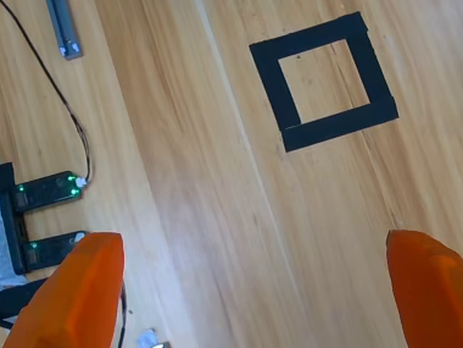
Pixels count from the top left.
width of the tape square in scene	0.101 m.
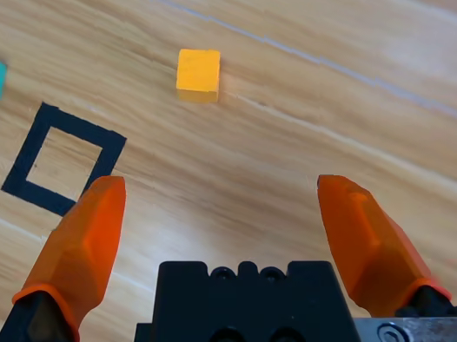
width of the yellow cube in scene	0.040 m.
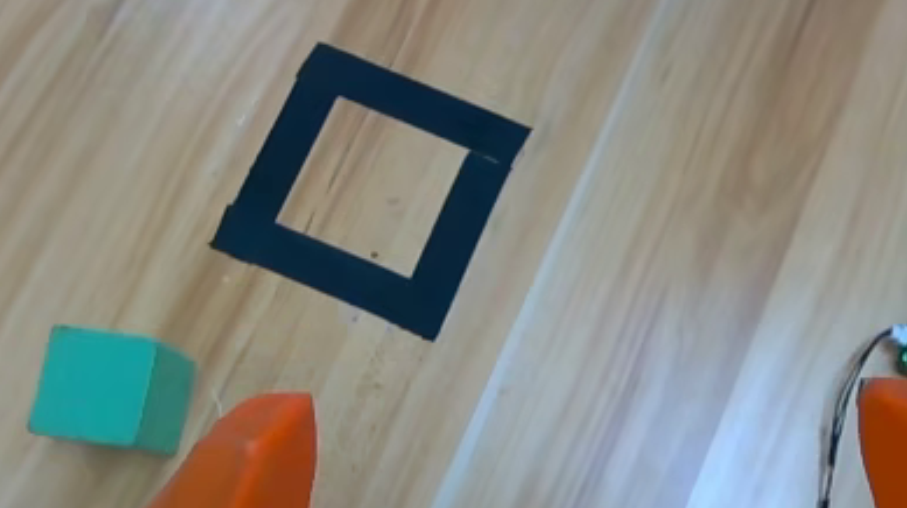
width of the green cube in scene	0.055 m.
